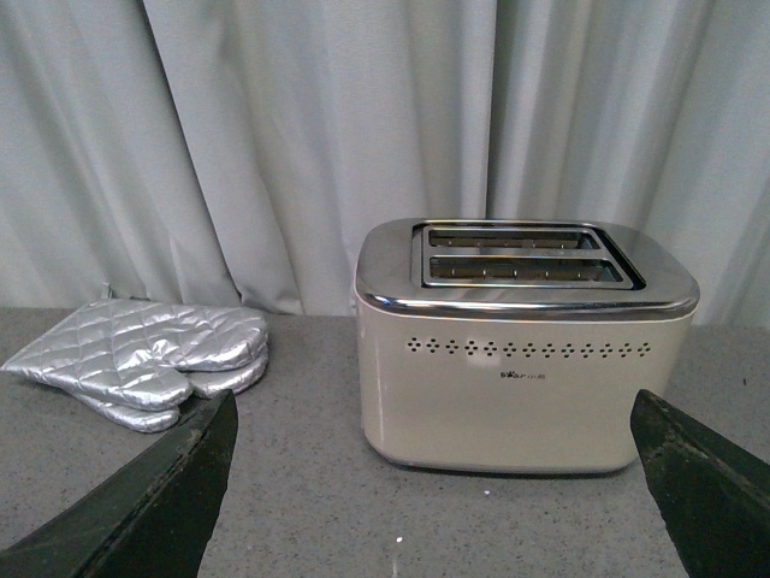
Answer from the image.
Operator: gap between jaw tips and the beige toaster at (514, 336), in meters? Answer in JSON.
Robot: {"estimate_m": 0.239}
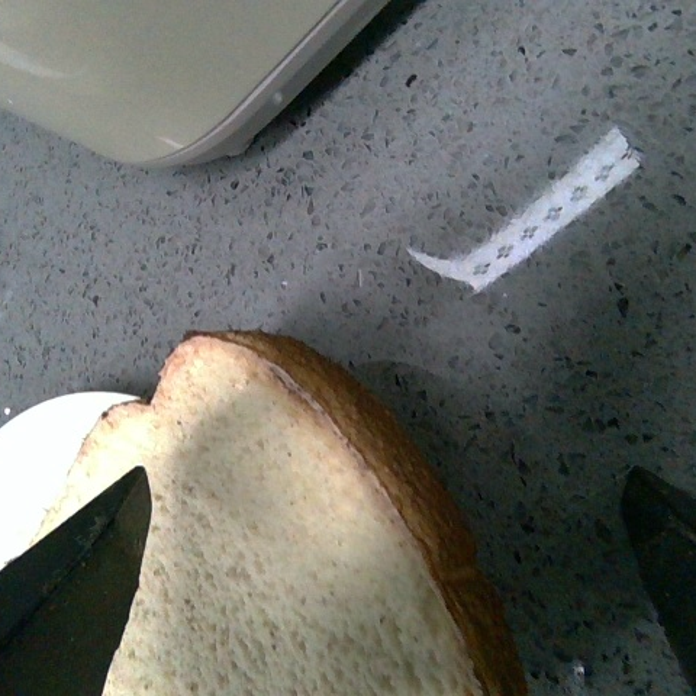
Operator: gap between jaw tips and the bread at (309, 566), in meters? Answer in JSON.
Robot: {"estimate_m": 0.017}
